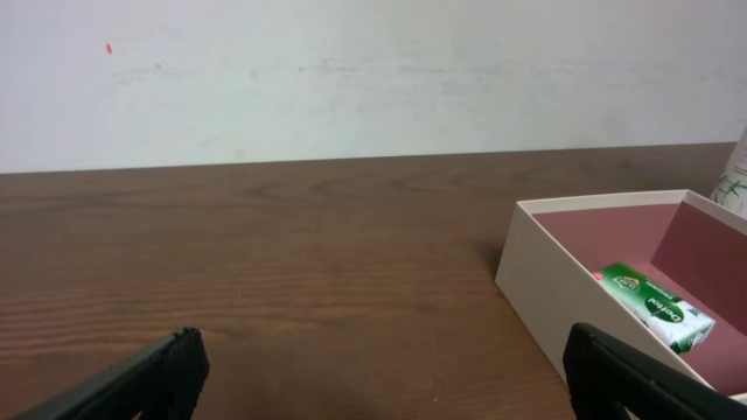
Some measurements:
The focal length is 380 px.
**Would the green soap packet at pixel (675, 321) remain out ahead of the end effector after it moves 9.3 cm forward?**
yes

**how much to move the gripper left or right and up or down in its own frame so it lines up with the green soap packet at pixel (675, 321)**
228 mm right, 130 mm down

